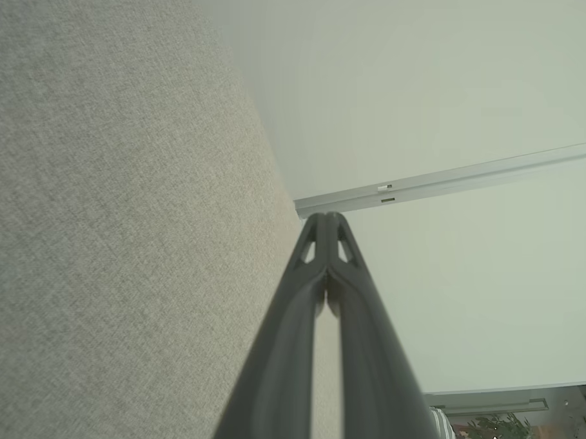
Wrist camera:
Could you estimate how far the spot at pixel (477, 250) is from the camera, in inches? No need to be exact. 29 in
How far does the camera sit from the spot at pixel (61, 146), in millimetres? 149 mm
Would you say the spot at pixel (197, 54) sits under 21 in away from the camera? yes
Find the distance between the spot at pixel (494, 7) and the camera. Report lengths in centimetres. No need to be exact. 47 cm
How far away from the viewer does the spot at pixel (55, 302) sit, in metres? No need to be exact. 0.14 m
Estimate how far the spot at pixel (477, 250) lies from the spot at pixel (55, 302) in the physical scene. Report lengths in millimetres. 814 mm
